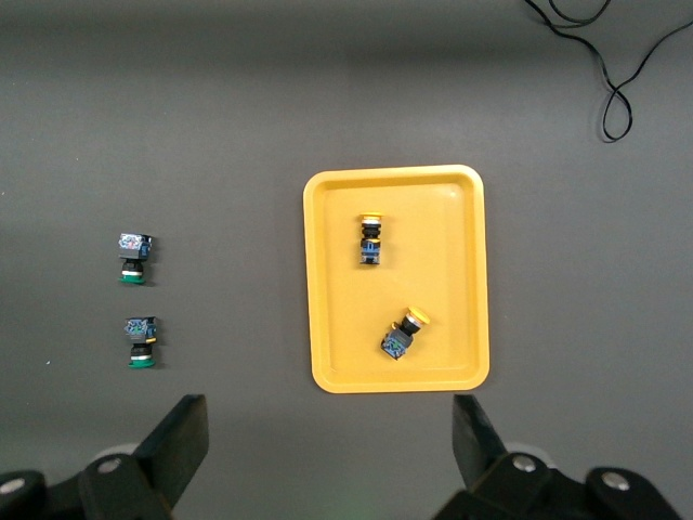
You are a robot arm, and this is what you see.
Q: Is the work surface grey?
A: Yes, it is grey.
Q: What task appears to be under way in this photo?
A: Small components appear to be being sorted, with the yellow-capped ones placed in a tray.
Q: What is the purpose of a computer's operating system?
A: An operating system manages a computer's hardware and allows other programs to run.
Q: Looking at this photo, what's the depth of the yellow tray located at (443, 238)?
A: 0.641 m.
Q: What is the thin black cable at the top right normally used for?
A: A cable is normally used to carry electrical power or signals between devices.
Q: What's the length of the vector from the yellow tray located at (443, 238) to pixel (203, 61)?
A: 0.470 m.
